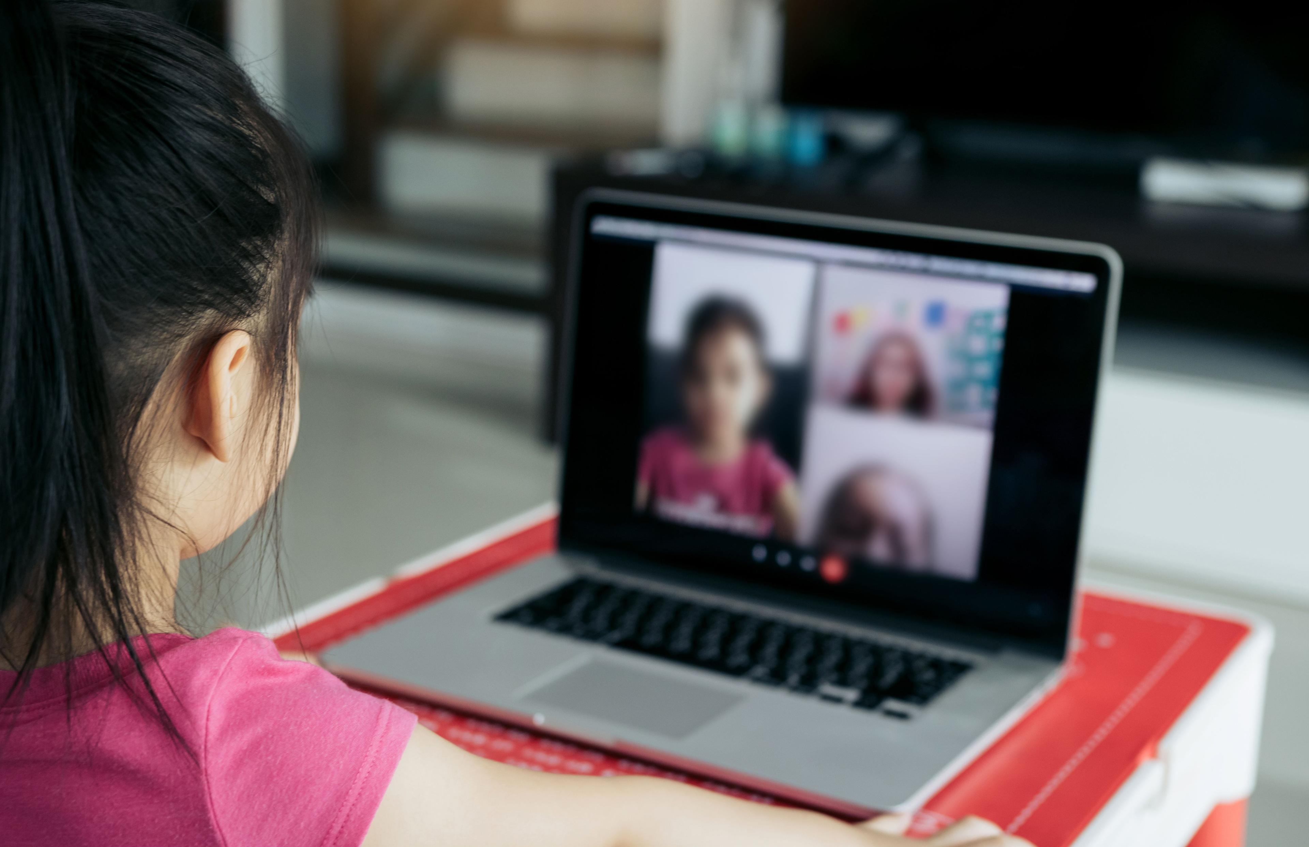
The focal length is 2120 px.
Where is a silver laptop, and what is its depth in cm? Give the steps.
Pixel: (796, 499)
Opposite edges: (495, 715), (1117, 263)
Span in the image = sqrt((1117 - 495)^2 + (715 - 263)^2) = 769 px
Physical span: about 44.0 cm
Depth = focal length * physical span / span in the image = 2120 * 44.0 / 769 = 121.3 cm
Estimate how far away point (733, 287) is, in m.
1.249
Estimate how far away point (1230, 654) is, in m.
1.233
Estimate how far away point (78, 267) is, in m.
0.819
